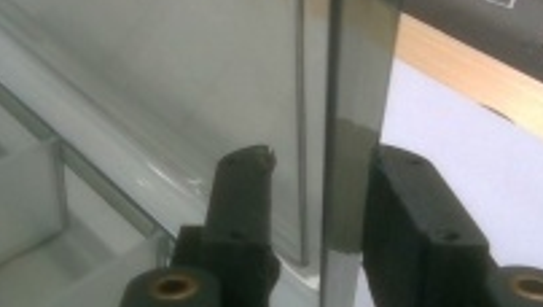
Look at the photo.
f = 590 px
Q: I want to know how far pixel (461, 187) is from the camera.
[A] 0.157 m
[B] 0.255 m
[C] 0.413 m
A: B
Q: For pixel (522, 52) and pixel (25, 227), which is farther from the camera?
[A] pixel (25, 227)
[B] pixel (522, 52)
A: B
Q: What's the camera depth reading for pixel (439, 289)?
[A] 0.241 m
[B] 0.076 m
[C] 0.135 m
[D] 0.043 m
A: B
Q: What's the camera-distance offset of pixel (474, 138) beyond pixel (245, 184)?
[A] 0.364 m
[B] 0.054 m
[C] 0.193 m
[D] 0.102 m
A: C
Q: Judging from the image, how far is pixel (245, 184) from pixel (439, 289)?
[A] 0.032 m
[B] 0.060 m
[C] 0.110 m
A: A
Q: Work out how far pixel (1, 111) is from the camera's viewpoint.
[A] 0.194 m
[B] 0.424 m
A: A
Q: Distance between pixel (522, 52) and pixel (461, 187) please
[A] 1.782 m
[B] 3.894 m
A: A
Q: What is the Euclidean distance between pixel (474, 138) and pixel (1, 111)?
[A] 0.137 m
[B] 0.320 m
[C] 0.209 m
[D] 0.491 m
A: C
